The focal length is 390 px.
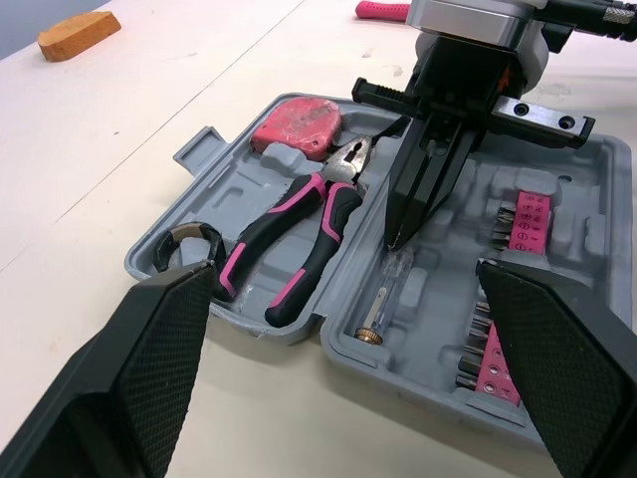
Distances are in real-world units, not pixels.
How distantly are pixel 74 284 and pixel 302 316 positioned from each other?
15.2cm

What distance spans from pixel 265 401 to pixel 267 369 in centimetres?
1.5

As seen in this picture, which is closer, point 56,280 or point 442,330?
point 442,330

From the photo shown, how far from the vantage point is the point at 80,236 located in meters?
0.269

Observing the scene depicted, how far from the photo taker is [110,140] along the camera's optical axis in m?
0.354

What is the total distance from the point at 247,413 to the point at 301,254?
8.7 cm

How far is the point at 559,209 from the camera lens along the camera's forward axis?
0.209 metres

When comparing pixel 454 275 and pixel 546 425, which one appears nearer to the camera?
pixel 546 425

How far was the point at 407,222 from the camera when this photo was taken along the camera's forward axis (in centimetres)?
19.9

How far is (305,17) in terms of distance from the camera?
1.552ft

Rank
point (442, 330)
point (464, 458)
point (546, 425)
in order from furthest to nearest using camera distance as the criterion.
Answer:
point (442, 330) > point (464, 458) > point (546, 425)

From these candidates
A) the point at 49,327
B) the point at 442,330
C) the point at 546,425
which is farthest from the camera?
the point at 49,327

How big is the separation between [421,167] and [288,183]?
93mm

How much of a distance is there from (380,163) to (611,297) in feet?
0.458

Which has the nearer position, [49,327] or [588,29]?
[588,29]

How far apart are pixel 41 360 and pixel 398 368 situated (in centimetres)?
18.4

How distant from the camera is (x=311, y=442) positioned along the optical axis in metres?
0.162

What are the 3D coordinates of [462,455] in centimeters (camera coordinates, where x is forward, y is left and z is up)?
(15.2, -5.6, -8.4)

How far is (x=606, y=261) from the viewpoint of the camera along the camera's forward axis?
0.181 metres

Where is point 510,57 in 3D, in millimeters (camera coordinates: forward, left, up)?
(168, -83, 79)

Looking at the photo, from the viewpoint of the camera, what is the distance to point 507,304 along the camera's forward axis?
0.089 metres

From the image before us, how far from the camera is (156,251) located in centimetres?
22.7

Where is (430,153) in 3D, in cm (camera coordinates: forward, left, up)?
(19.5, -5.5, 4.3)
